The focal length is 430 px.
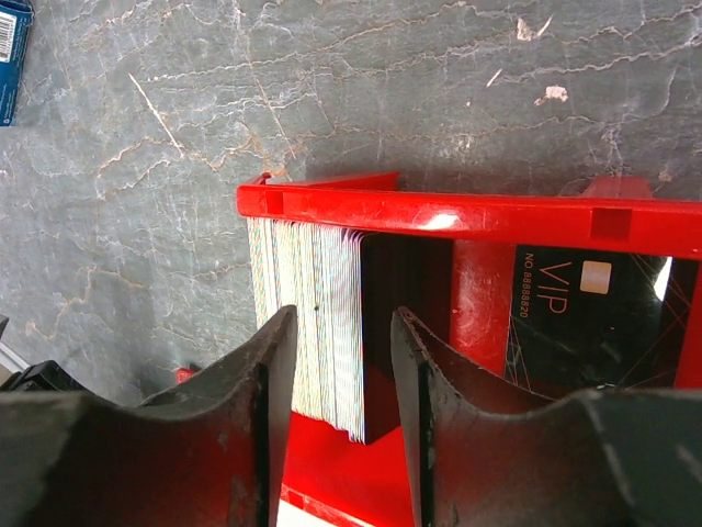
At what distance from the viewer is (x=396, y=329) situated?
136 millimetres

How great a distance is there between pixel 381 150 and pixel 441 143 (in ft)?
0.094

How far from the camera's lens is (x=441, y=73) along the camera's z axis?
6.80 inches

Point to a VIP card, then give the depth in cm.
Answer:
(580, 318), 14.0 cm

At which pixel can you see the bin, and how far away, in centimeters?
(439, 214), 10.6 centimeters

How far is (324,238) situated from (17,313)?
0.493 meters

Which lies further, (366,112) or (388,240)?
(366,112)

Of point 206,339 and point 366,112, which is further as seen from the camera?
point 206,339

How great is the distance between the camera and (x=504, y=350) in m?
0.178

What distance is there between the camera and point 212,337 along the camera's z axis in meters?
0.295

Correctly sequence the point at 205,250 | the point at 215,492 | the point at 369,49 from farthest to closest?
1. the point at 205,250
2. the point at 369,49
3. the point at 215,492

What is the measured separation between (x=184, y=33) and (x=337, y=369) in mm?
207

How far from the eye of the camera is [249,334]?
27.4 cm

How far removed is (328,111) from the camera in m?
0.205

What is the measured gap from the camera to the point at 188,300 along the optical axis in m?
0.299

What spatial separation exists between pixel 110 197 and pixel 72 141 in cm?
5.8

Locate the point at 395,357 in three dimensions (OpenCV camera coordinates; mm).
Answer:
(15, 30, 141)

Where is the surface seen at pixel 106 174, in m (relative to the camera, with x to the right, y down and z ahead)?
(-0.180, -0.068, 0.317)

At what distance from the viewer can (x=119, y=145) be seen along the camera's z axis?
300 mm
